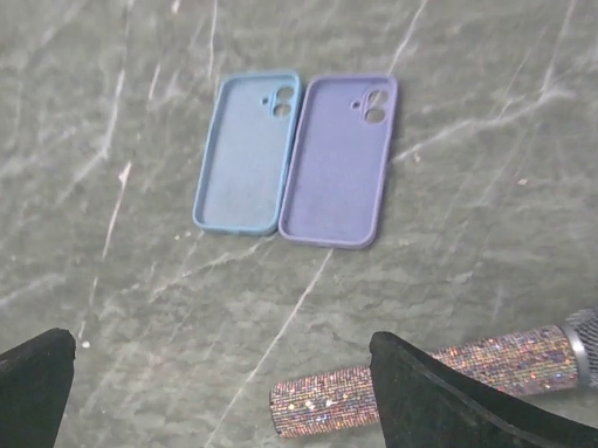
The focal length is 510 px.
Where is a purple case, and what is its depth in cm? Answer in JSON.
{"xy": [337, 158], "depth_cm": 41.7}
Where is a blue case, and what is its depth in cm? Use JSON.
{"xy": [245, 153], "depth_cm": 44.3}
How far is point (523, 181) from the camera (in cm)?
36.8
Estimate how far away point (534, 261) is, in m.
0.350
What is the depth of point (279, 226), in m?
0.409
